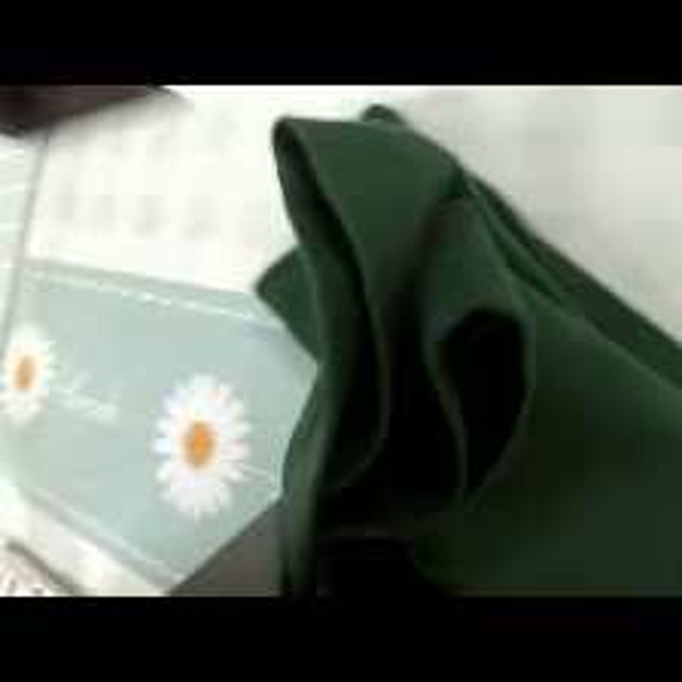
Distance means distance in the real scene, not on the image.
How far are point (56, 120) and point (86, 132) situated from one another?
0.067 m

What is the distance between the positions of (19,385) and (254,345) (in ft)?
1.326

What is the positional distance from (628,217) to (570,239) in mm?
32

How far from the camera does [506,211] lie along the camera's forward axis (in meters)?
0.423

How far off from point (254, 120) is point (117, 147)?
0.216 m

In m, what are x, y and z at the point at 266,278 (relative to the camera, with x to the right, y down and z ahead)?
(-0.024, -0.082, 0.567)

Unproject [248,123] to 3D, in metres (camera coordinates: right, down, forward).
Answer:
(-0.042, -0.224, 0.611)

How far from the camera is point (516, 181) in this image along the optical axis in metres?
0.431

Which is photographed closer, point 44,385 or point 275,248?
point 275,248

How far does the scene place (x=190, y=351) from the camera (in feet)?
2.063

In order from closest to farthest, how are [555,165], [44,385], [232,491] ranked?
[555,165] → [232,491] → [44,385]

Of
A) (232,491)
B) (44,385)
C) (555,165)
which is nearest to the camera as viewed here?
(555,165)

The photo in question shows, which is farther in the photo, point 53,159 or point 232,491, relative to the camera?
point 53,159

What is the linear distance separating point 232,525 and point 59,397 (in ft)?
1.031

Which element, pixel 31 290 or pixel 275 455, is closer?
pixel 275 455

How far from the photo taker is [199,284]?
631 mm

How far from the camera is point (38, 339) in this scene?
2.704 ft

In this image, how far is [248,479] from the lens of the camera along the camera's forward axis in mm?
561

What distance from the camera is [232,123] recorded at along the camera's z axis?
24.61 inches

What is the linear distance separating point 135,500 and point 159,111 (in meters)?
0.389

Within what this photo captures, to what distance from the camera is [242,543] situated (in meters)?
0.155

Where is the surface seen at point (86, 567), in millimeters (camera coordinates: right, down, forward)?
(-210, 190, 701)

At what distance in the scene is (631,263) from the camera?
0.381 m
